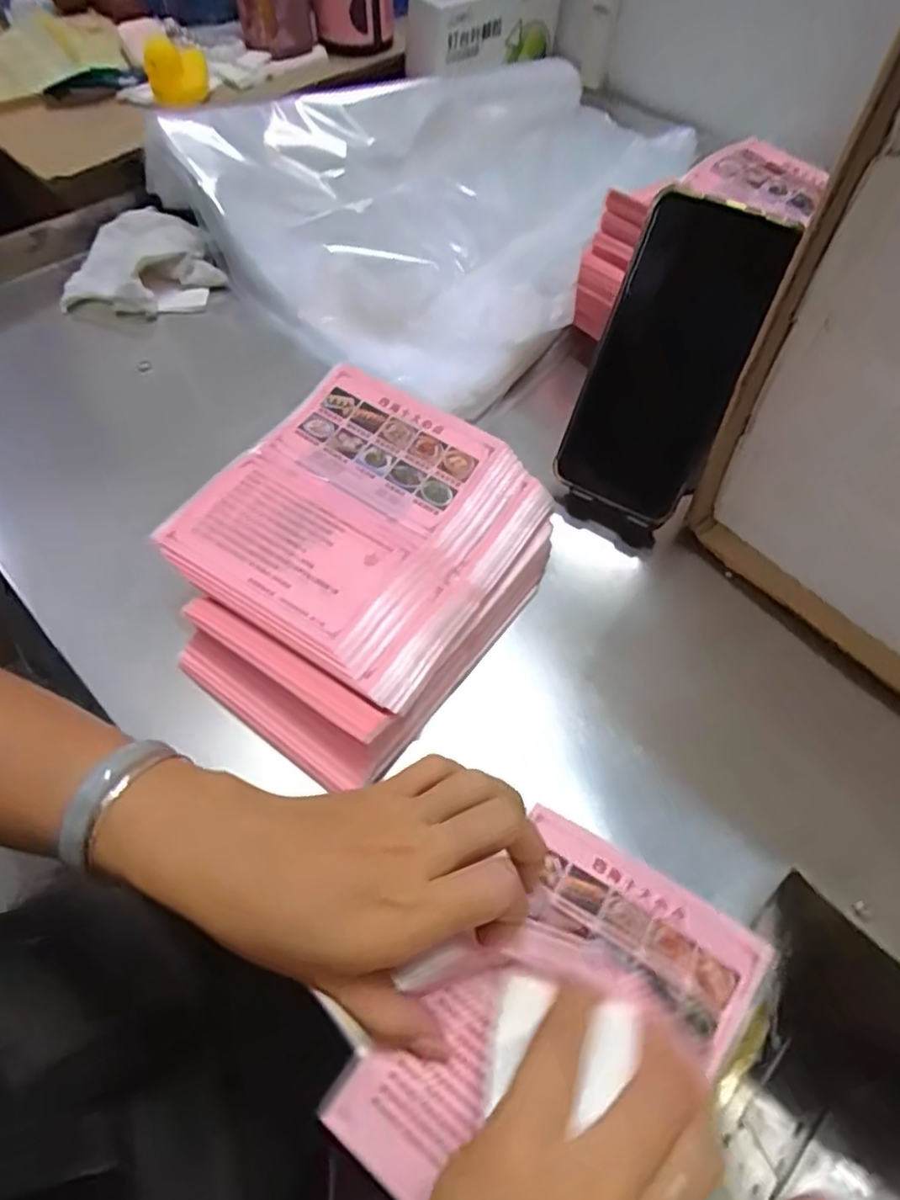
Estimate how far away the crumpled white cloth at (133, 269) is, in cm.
51.3
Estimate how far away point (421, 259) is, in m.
0.513
